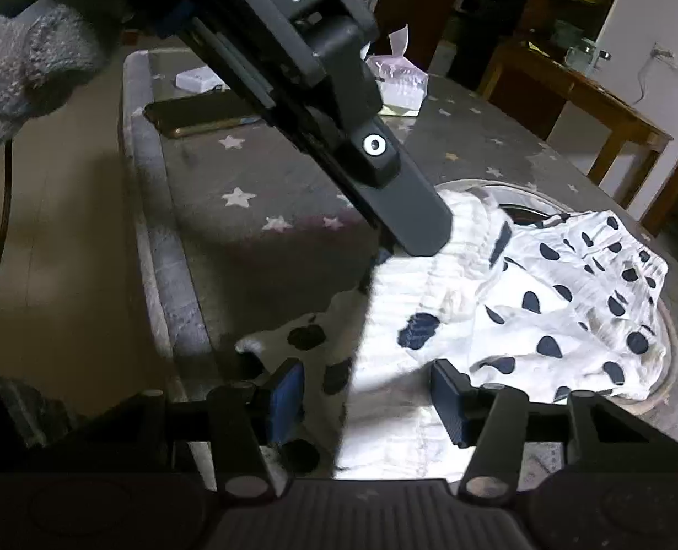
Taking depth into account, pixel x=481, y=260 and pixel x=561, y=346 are 15.7 centimeters apart.
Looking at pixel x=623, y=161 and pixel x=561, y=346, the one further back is pixel x=623, y=161.
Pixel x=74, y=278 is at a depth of 108.0 centimeters.
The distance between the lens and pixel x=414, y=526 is 4.6 centimeters.
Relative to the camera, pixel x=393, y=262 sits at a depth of 12.6 centimeters.
